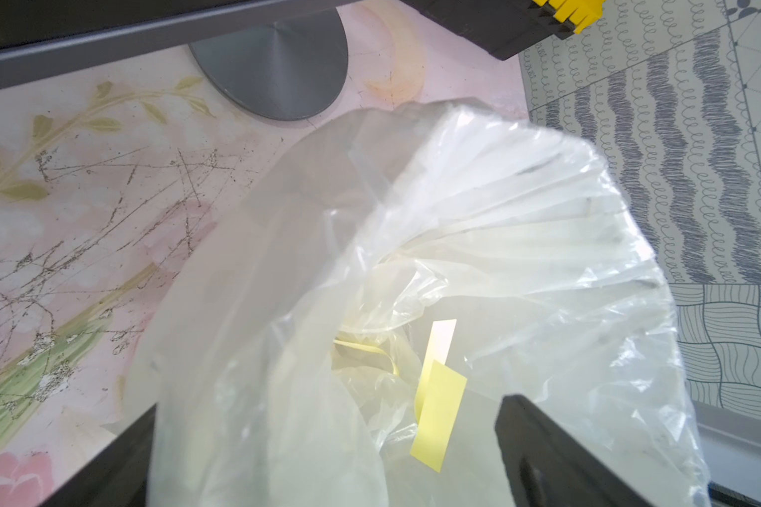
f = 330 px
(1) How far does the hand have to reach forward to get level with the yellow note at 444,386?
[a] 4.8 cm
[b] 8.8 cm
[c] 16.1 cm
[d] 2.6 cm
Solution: [b]
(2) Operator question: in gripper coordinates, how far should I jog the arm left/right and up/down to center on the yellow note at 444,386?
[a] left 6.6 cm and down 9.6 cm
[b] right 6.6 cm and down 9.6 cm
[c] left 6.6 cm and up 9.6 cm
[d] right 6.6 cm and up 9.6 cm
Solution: [b]
